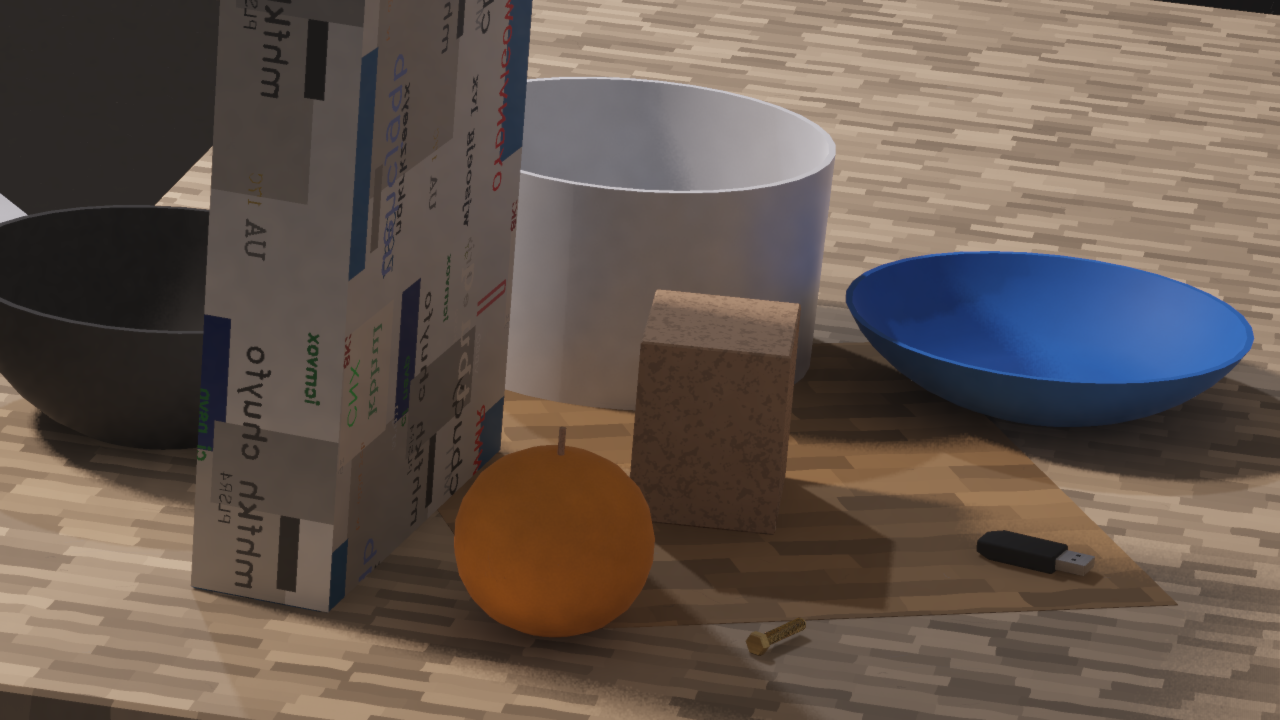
> how far away is the bowl at column 1047, row 335 from the camera in this shot
2.09 m
> how far away is the plug at column 1033, row 553 from the camera in this shot
1.84 m
> how far away is the box at column 715, row 410 from the camera in this shot
1.85 m
> how far away is the bolt at column 773, row 636 from the camera in this shot
1.75 m
> how far away is the point at column 207, row 335 from the camera in this shot
1.73 m
